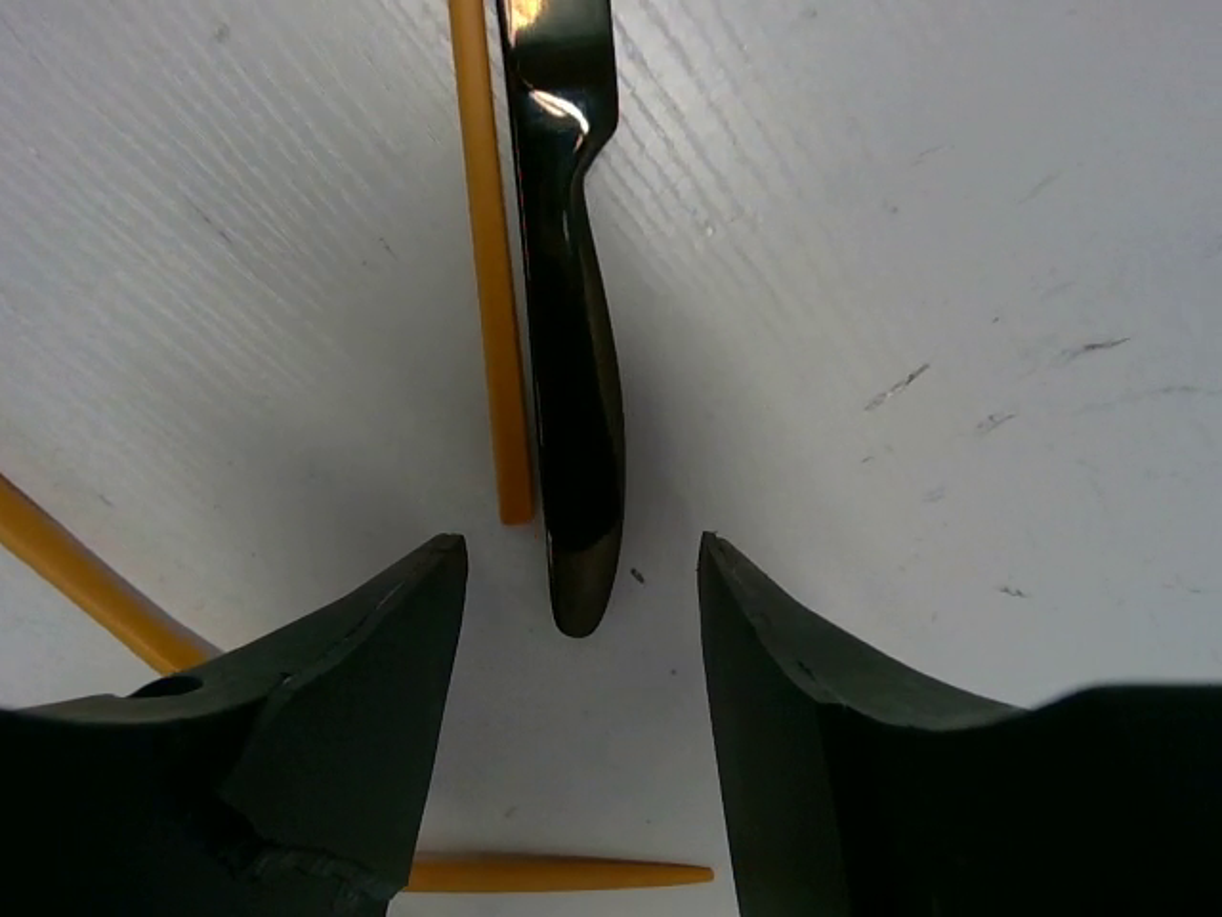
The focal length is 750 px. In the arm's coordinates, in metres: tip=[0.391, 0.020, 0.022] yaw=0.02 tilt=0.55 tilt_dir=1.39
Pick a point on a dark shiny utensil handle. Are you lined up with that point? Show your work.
Dark shiny utensil handle: at (573, 383)
Where the gripper would land: (577, 535)
Gap right in the image ≈ 0.000 m
Gap up in the image ≈ 0.033 m
Image right, in the arm's axes = (cos(yaw), sin(yaw)) = (cos(0.02), sin(0.02)) = (1.000, 0.020)
Image up, in the arm's axes = (-sin(yaw), cos(yaw)) = (-0.020, 1.000)
Move = gap right × image right + gap up × image up = 0.000 × (1.000, 0.020) + 0.033 × (-0.020, 1.000) = (-0.001, 0.033) m
New position = tip + move = (0.391, 0.020) + (-0.001, 0.033) = (0.390, 0.053) m
Distance to move = √((-0.001)² + 0.033²) = 0.033 m
Lined up (within 0.02 m)? 0.033 ≥ 0.02, so no
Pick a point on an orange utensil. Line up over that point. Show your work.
Orange utensil: at (487, 268)
Where the gripper would land: (577, 535)
Gap right in the image ≈ -0.016 m
Gap up in the image ≈ 0.055 m
Image right, in the arm's axes = (cos(yaw), sin(yaw)) = (cos(0.02), sin(0.02)) = (1.000, 0.020)
Image up, in the arm's axes = (-sin(yaw), cos(yaw)) = (-0.020, 1.000)
Move = gap right × image right + gap up × image up = -0.016 × (1.000, 0.020) + 0.055 × (-0.020, 1.000) = (-0.017, 0.055) m
New position = tip + move = (0.391, 0.020) + (-0.017, 0.055) = (0.374, 0.075) m
Distance to move = √((-0.017)² + 0.055²) = 0.058 m
Lined up to begin with (within 0.02 m)? 0.058 ≥ 0.02, so no
